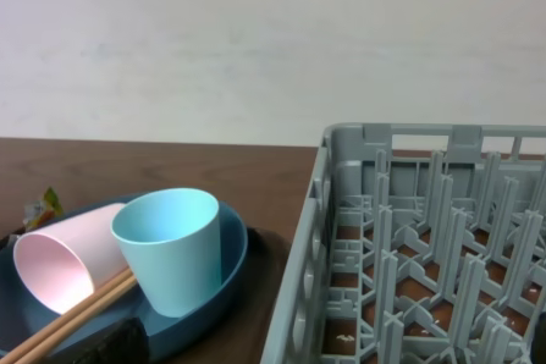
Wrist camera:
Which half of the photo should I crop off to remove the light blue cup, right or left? left
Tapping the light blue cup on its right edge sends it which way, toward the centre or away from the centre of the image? away from the centre
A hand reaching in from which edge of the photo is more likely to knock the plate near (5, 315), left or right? left
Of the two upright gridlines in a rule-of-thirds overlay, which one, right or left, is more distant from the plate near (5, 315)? right
